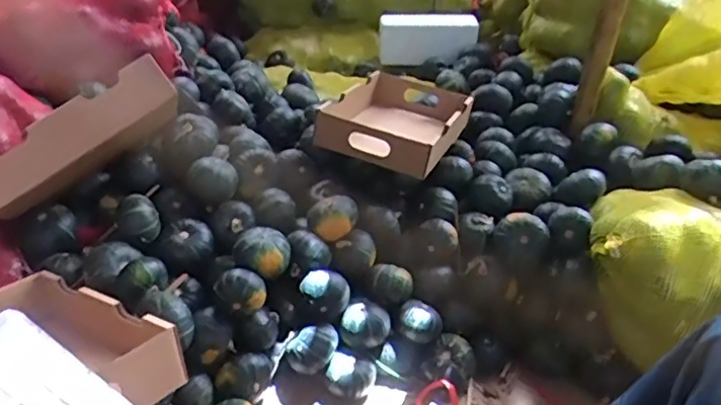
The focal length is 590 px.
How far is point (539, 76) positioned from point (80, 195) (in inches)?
40.77

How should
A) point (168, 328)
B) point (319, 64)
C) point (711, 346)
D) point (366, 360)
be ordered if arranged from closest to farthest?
point (711, 346) → point (168, 328) → point (366, 360) → point (319, 64)

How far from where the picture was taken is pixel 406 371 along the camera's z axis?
941 mm

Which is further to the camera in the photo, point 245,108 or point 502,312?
point 245,108

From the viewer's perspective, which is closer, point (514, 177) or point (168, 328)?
point (168, 328)

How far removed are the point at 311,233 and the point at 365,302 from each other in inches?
5.43

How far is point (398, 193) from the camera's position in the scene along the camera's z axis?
108.3cm

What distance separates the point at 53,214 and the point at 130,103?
0.749 feet

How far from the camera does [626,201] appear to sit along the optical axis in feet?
3.248

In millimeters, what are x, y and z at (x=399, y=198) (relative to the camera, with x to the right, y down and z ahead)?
(72, -7, 1089)

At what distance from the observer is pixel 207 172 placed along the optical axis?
944mm

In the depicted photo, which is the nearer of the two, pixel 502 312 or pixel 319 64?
pixel 502 312

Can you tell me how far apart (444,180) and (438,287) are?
19.5cm

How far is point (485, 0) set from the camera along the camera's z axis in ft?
5.582

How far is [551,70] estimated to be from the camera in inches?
55.61

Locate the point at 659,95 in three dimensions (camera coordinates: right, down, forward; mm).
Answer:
(709, -253, 1401)

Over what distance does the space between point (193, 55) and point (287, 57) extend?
1.461 feet

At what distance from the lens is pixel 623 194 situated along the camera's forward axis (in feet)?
3.345

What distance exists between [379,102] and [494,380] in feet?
1.966

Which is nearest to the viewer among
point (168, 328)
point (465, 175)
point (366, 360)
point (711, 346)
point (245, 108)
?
point (711, 346)

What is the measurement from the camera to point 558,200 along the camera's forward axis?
3.425ft

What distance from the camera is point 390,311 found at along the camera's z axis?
37.14 inches

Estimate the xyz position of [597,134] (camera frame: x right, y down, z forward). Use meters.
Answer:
(0.477, -0.137, 1.186)
